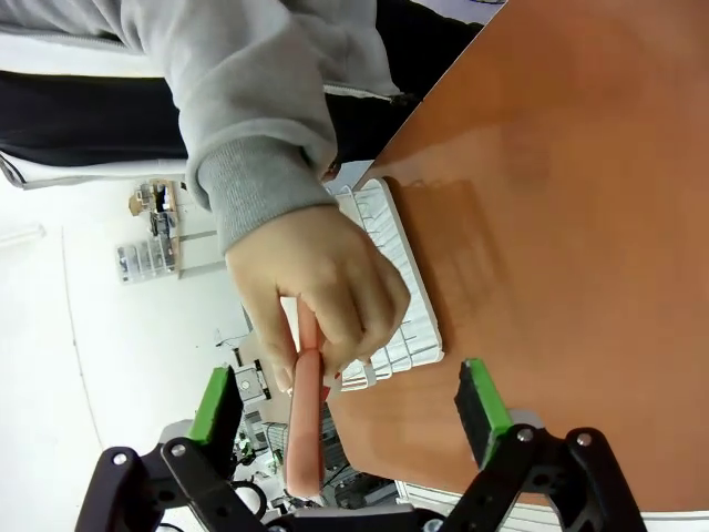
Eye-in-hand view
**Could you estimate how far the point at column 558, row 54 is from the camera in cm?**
32.9 centimeters

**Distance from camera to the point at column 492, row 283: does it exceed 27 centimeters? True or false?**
true

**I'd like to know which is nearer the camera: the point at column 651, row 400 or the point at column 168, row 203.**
the point at column 651, row 400

